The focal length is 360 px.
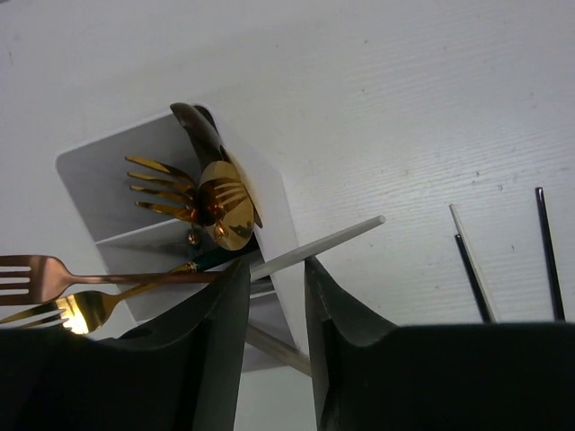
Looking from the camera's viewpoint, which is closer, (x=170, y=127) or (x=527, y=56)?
(x=170, y=127)

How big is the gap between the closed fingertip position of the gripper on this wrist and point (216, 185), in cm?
4.3

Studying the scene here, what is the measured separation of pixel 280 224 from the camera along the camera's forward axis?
0.258 m

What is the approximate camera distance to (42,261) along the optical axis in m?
0.192

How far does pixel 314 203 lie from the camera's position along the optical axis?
289 millimetres

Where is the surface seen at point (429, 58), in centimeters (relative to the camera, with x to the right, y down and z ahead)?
(11.0, -12.5, 27.6)

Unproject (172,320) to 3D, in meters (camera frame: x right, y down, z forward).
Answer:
(-0.027, 0.024, 0.082)

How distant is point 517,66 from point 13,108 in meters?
0.471

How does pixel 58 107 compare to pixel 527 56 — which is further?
pixel 58 107

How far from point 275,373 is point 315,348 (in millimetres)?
216

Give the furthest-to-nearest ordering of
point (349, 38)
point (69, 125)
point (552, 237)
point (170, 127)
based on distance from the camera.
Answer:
1. point (69, 125)
2. point (349, 38)
3. point (552, 237)
4. point (170, 127)

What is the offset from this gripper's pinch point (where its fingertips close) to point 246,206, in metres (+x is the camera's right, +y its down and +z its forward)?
(-0.013, -0.024, 0.002)

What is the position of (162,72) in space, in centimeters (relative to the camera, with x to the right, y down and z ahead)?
(-11.9, -13.7, 33.0)

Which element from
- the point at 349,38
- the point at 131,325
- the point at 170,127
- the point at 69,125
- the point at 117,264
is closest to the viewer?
the point at 170,127

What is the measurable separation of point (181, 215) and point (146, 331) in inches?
3.62

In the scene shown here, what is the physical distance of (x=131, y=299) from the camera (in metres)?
0.216

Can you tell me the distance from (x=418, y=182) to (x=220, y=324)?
0.223 metres

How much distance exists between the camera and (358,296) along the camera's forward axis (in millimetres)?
275

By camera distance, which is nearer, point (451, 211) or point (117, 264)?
point (117, 264)

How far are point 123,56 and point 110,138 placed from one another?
20.9 centimetres

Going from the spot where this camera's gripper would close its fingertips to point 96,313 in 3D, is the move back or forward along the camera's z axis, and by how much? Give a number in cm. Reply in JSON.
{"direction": "forward", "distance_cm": 4.8}

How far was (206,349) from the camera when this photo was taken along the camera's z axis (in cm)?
7.4

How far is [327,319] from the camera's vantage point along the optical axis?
8.1 cm

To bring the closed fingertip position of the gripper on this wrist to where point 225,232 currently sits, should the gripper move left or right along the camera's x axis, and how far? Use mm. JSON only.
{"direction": "left", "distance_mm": 23}

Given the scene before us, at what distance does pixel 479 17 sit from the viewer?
27.0cm

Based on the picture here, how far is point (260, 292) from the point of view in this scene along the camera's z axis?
0.199 metres

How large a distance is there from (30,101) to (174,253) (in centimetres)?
26.6
